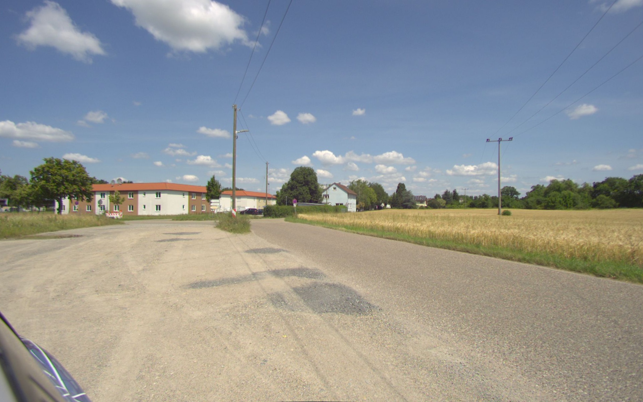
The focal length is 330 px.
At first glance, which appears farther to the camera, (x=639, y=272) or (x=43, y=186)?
(x=43, y=186)

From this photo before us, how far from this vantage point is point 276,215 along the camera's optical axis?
57.1 metres

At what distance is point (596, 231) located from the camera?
32.3ft

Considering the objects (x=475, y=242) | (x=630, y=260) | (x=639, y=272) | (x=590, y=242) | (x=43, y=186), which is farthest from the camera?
(x=43, y=186)

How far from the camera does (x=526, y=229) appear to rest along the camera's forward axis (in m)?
10.9

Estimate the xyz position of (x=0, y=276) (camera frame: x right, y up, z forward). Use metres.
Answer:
(-7.28, -1.72, 7.69)

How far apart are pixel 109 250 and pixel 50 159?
5444 cm

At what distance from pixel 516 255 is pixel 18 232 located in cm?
2595

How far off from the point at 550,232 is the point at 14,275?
14684 mm

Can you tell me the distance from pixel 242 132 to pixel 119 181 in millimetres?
68852

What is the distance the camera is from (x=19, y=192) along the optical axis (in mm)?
54740

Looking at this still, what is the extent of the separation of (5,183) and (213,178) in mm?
37939

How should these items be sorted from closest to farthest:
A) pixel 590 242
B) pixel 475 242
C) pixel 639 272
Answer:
pixel 639 272
pixel 590 242
pixel 475 242

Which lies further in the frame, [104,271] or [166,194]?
[166,194]

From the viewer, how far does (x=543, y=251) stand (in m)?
9.15

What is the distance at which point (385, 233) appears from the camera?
15392 mm

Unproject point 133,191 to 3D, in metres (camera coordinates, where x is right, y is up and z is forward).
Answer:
(-40.76, 1.80, 74.28)

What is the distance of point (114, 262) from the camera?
30.9 feet

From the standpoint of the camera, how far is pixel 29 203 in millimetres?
55500

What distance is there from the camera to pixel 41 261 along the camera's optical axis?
393 inches

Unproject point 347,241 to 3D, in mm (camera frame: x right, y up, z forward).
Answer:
(1251, -1605, 13444)

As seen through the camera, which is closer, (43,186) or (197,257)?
(197,257)

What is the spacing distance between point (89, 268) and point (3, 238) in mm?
15296
